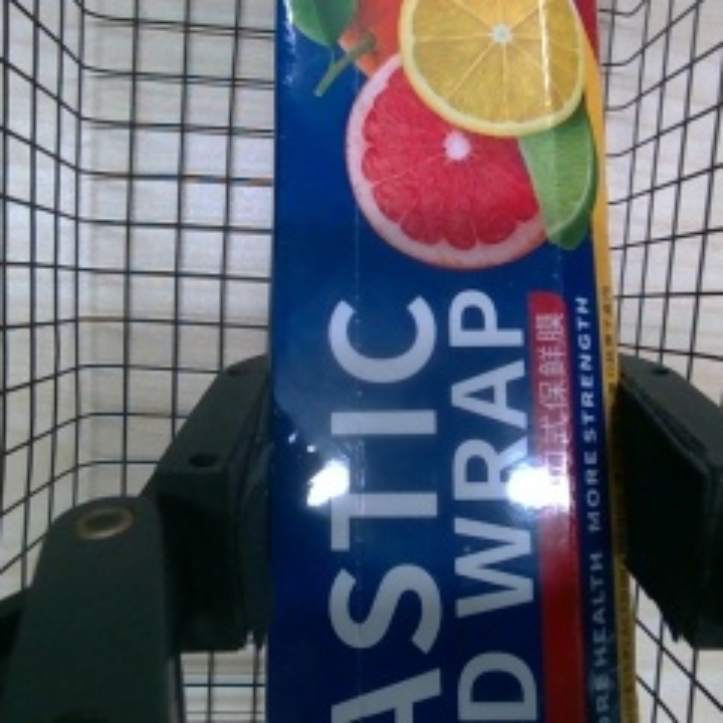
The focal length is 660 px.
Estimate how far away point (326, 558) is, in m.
0.069
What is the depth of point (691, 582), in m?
0.071
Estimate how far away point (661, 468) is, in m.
0.075
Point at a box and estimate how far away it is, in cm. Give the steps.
Location: (453, 619)
Edge pixels: (272, 361), (613, 361)
Span in pixels = 613 - 272 = 341 px
Actual span ≈ 3.8 cm
Distance from the camera = focal length · actual span / span in pixels = 660 · 3.8 / 341 = 7.4 cm
